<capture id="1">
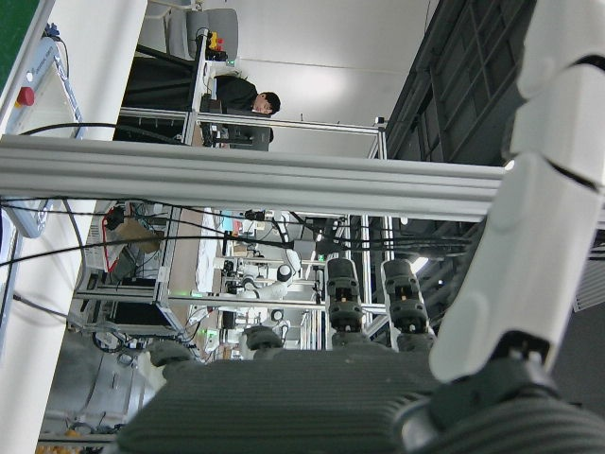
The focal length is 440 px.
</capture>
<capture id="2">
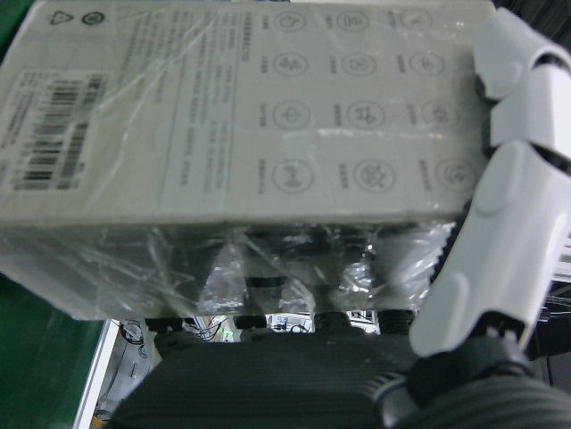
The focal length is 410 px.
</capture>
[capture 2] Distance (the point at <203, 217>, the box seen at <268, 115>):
5.0 centimetres.
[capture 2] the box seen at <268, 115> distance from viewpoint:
16.5 centimetres.
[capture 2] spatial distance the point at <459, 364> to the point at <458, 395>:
1.1 centimetres.
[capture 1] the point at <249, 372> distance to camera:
12.2 centimetres.
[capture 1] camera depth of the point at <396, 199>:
48.2 centimetres.
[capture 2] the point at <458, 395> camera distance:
9.8 centimetres.
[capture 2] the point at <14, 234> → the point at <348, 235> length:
13.2 centimetres.
